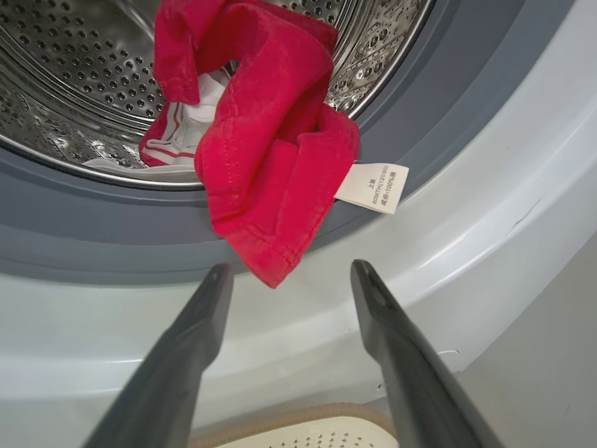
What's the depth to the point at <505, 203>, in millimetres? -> 170 mm
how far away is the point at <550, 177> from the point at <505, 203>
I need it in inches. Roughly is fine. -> 1 in
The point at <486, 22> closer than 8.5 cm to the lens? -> no
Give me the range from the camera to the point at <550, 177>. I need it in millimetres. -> 160 mm
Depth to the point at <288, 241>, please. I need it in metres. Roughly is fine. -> 0.12 m
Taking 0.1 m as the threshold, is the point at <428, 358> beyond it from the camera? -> no
